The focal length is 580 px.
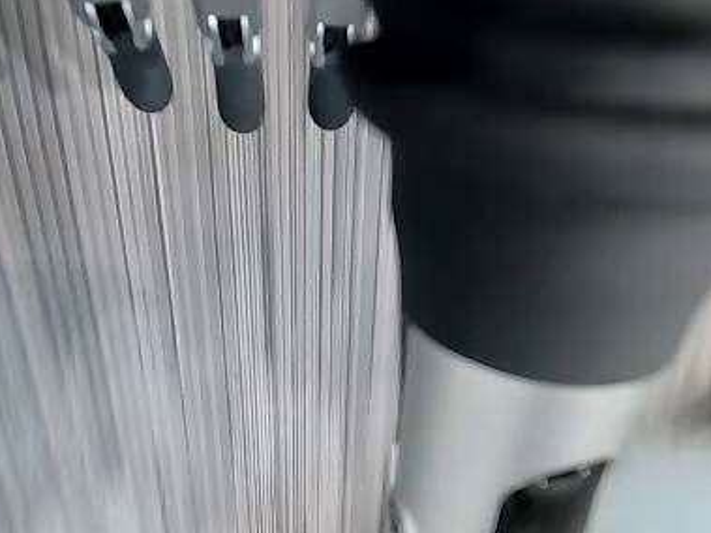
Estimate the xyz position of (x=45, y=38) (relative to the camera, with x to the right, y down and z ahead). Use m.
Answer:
(-0.164, -0.120, 0.315)

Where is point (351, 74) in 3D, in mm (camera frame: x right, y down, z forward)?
(-1, -22, 69)

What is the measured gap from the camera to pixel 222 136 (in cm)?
39.8

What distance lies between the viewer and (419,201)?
6.8 centimetres

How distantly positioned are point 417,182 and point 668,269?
2.7 centimetres

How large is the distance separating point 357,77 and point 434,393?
0.040 metres

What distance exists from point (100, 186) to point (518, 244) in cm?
34.2

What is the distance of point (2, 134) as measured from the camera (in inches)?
12.34

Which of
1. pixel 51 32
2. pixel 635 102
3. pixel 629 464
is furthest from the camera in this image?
pixel 629 464

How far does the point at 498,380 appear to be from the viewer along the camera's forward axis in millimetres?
71

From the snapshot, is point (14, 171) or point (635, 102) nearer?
point (635, 102)

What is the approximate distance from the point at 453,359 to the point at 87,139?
1.081 ft

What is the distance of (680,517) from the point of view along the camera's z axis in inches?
23.67

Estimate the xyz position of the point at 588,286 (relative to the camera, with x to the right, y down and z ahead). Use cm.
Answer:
(2.4, 0.2, 6.4)

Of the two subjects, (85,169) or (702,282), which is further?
(85,169)

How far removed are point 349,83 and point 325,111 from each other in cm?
10.9

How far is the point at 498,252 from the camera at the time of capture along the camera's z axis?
65 millimetres

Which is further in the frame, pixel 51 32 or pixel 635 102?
pixel 51 32

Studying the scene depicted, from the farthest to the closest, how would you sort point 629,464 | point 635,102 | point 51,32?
point 629,464
point 51,32
point 635,102

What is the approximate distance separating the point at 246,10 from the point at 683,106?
125mm

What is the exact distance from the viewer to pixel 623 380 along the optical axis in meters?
0.070

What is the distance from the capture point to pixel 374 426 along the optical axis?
2.002ft

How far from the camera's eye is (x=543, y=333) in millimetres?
67
